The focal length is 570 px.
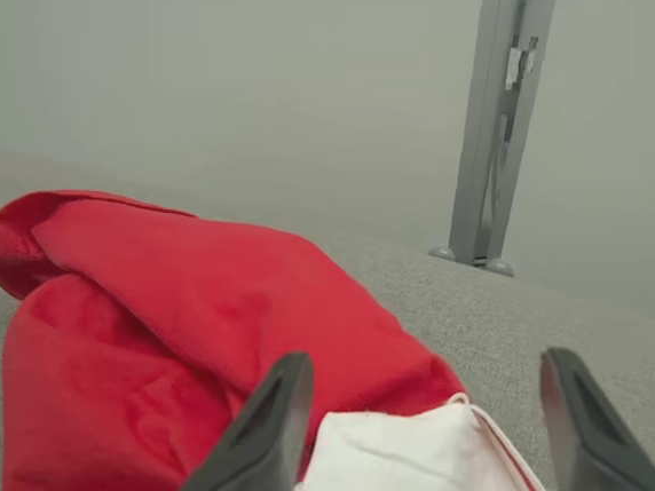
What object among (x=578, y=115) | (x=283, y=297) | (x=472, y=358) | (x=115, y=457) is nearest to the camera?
(x=115, y=457)

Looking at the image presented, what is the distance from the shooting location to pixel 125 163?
37.01 inches

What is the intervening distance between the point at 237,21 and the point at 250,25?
1.8 centimetres

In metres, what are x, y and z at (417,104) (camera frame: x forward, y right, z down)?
(0.672, 0.107, -0.164)

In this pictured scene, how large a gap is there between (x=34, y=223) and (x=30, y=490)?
0.14 meters

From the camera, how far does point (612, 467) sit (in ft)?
0.23

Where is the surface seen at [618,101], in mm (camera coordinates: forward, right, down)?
(559, 300, -151)

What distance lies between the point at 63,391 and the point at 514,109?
0.56 meters

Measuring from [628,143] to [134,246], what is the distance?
52.1 centimetres

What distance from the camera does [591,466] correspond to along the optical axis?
0.07 meters

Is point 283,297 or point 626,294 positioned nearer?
point 283,297

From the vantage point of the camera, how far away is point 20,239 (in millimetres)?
281

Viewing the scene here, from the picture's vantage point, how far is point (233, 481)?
7.5cm

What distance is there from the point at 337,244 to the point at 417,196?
1.009 ft

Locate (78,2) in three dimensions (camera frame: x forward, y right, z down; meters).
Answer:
(0.860, -0.330, -0.324)

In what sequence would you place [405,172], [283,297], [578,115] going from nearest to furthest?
[283,297], [578,115], [405,172]

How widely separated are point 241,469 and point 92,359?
0.14 m

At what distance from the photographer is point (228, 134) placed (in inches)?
32.36

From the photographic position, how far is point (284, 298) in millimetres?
209

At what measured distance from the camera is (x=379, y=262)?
40.9 centimetres

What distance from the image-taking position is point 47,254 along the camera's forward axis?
0.881 ft

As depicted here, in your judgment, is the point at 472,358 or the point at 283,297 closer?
the point at 283,297

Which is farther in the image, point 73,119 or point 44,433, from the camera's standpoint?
point 73,119
